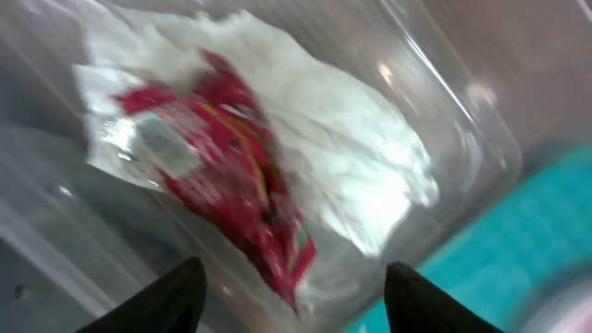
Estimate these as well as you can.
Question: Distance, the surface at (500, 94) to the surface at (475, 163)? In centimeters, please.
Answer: approx. 4.5 cm

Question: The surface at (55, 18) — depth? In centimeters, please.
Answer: approx. 16.1 cm

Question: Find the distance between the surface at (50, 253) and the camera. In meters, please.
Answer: approx. 0.183 m

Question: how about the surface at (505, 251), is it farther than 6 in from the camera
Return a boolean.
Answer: true

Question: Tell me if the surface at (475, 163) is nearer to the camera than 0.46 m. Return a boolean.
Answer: true

